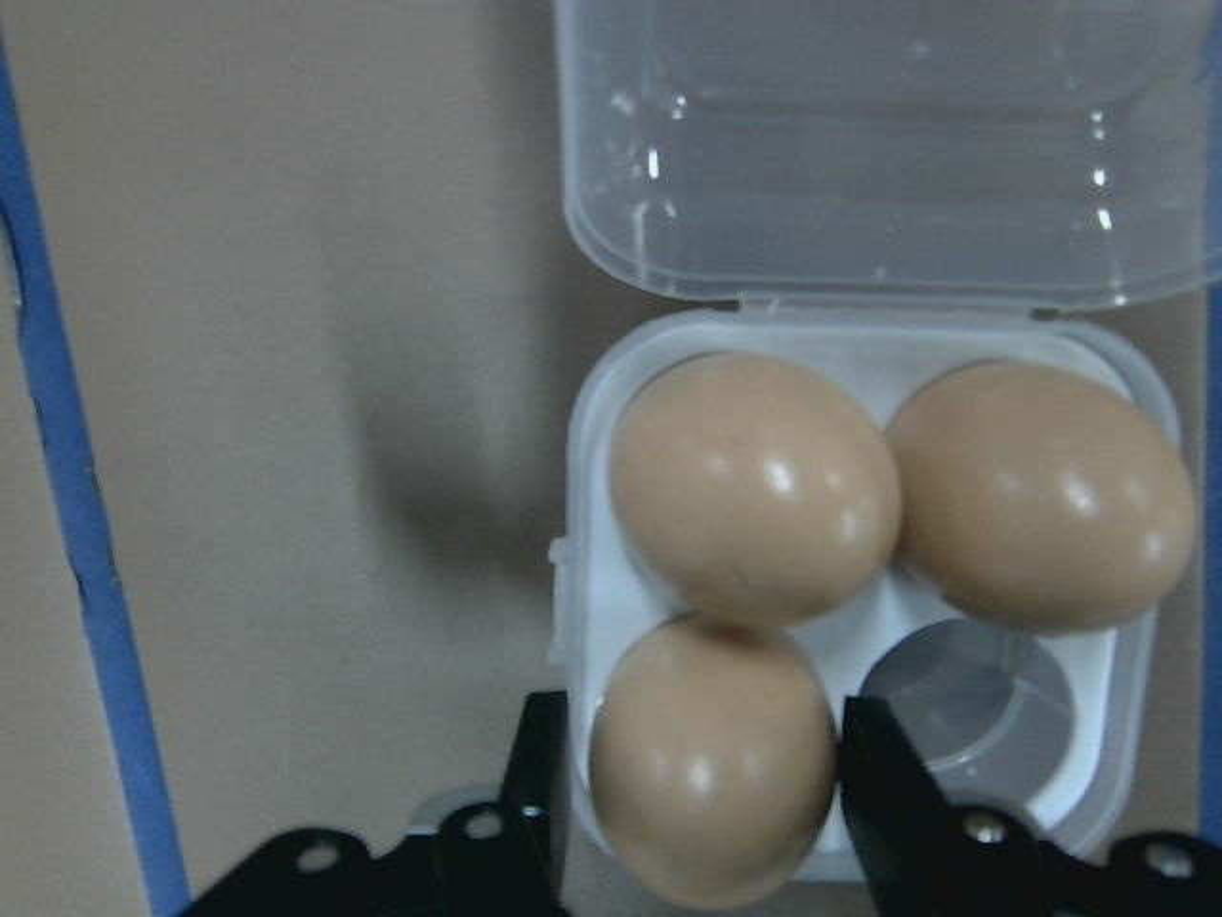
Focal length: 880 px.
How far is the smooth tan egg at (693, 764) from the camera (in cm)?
14.0
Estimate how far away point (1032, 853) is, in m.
0.102
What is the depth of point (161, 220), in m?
0.174
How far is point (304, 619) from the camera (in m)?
0.189
